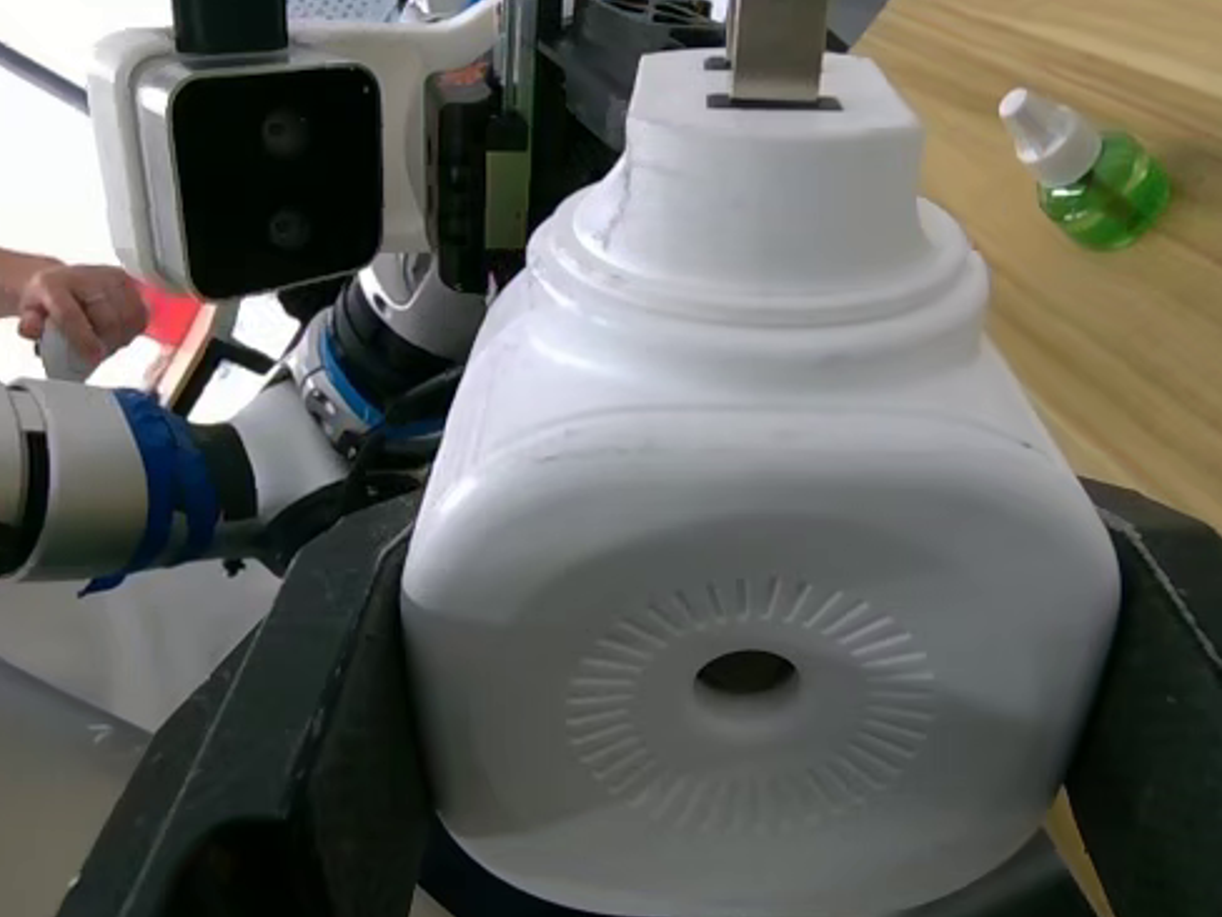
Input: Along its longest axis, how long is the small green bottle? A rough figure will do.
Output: About 3 in.
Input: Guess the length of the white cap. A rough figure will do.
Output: About 2 in.
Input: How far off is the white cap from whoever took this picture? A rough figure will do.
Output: About 15 in.
